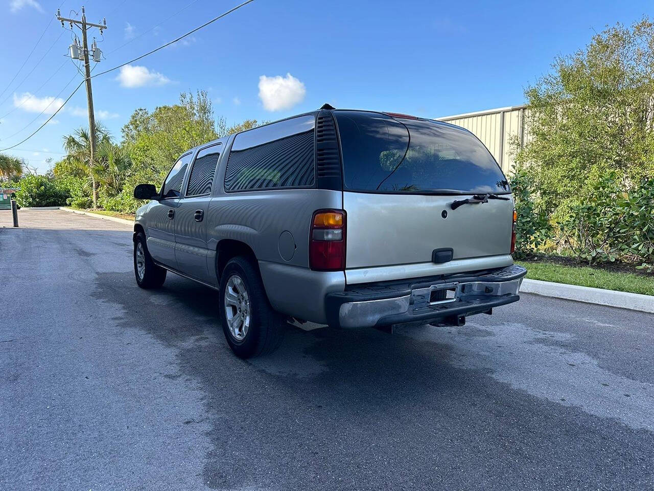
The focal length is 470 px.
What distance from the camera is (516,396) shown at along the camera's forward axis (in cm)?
330

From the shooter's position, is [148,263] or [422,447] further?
[148,263]

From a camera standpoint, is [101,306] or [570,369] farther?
[101,306]

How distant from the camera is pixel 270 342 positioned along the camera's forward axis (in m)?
3.78

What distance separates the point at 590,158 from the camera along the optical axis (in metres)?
13.0

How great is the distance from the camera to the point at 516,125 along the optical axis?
16859 mm

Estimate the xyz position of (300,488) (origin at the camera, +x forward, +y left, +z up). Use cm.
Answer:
(229, 13, -119)

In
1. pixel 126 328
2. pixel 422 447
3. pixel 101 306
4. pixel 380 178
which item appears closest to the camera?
pixel 422 447

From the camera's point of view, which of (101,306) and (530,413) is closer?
(530,413)

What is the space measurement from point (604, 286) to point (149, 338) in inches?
222

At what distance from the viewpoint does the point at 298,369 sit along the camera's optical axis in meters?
3.80

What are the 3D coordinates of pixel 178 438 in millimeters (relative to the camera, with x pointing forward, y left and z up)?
(2746, 873, -1127)

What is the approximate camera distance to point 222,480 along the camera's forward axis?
2.36 metres

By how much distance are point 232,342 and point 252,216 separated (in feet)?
3.73

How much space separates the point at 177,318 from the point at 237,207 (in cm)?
196

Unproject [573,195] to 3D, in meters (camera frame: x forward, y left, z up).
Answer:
(12.82, -6.74, 1.36)

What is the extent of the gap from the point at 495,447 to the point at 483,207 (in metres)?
1.81

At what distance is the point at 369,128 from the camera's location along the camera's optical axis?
341cm

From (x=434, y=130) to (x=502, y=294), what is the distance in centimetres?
141

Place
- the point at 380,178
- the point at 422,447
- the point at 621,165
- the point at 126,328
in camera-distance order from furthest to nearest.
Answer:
the point at 621,165
the point at 126,328
the point at 380,178
the point at 422,447

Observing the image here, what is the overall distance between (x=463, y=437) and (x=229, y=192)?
2.82 metres

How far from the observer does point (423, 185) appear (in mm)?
3445

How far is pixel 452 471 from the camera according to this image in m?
2.43
